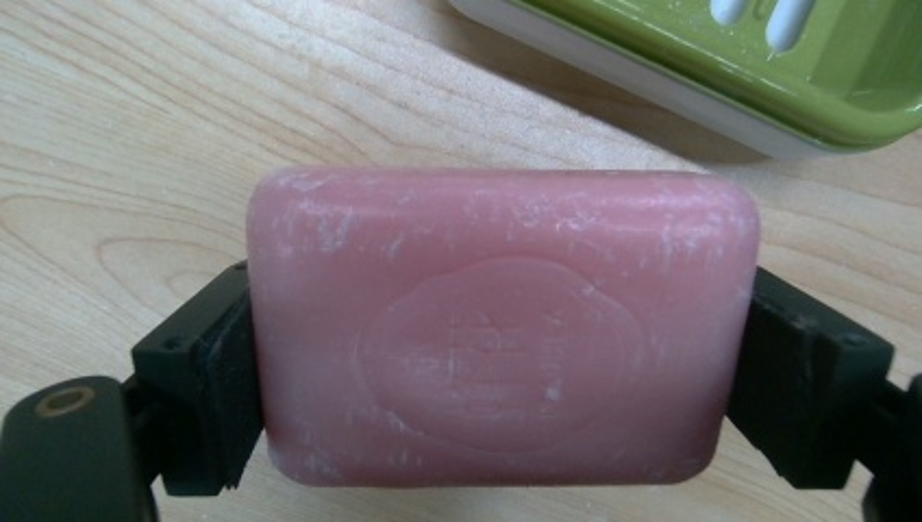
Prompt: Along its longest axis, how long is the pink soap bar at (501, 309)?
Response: 75 millimeters

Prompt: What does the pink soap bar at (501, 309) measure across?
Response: 50 millimeters

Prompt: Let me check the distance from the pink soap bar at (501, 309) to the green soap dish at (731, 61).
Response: 76 millimeters

